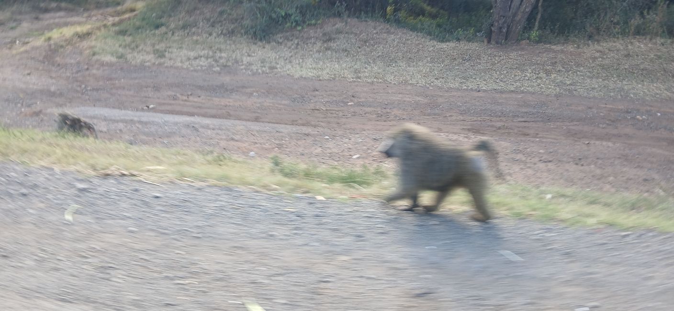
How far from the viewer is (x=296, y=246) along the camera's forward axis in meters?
4.89

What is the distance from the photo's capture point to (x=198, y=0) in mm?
23938

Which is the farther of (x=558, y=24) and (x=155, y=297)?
(x=558, y=24)

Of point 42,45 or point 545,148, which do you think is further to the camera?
point 42,45

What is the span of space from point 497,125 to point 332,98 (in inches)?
166

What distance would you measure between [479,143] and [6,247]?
413 cm

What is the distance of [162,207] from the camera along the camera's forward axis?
5.57 m

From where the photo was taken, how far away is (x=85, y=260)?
4.29m

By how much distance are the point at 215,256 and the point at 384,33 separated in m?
17.3

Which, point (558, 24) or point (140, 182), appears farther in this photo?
point (558, 24)

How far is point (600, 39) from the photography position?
20.3 meters

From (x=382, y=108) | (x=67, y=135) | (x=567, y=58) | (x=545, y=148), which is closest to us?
(x=67, y=135)

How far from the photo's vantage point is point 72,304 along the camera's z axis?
3.64 m

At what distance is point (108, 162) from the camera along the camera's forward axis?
6.98 m

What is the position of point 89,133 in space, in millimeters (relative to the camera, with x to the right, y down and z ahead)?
(-4213, -379, 10281)

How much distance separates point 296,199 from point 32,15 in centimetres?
2475

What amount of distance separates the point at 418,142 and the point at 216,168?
9.65 feet

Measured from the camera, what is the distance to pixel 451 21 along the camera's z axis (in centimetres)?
2316

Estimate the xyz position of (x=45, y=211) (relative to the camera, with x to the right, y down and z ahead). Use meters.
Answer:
(-2.50, 0.48, 5.18)

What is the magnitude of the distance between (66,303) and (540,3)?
20873mm

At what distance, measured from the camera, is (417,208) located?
6.14 metres

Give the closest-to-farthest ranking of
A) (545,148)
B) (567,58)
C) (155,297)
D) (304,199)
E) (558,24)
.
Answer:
(155,297), (304,199), (545,148), (567,58), (558,24)

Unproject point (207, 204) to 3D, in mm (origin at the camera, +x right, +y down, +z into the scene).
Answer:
(-1236, 464, 5770)
